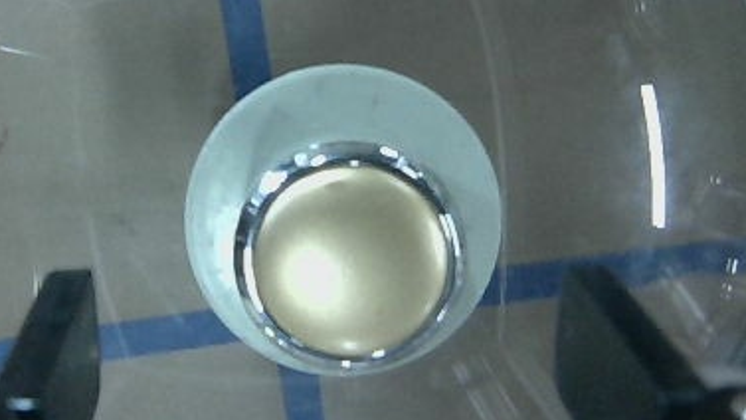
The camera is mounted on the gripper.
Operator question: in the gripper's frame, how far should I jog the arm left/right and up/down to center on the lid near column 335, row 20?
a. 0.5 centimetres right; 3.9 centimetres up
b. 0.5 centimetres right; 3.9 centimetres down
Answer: a.
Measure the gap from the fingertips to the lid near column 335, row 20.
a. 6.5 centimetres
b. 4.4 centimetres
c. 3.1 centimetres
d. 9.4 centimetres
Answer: d.
